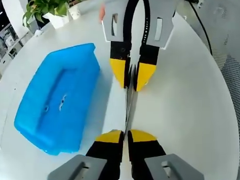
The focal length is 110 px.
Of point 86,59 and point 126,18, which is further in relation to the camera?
point 86,59

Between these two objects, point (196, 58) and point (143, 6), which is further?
point (143, 6)

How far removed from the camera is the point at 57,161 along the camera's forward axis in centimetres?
11.4

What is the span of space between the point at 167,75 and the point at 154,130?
8.8cm

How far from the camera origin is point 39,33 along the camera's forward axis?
56.0 centimetres

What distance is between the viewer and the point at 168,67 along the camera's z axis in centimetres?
16.5

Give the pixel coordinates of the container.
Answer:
(80, 61)

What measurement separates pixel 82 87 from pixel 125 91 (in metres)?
0.063

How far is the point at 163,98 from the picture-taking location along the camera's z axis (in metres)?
0.139

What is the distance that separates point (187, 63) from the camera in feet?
0.527

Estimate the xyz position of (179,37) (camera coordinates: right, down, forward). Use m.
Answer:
(0.144, -0.124, 0.205)

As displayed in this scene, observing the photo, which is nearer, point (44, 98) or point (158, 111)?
point (158, 111)

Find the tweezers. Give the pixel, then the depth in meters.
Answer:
[128,104], 0.146 meters

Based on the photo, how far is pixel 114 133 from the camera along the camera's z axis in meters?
0.102

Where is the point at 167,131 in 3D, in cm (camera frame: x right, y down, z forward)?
(5.7, 5.2, 11.5)

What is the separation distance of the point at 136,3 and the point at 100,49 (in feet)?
0.500

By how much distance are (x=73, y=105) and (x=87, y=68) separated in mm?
58

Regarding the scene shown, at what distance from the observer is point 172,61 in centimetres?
17.0

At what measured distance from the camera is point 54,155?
11.9 cm
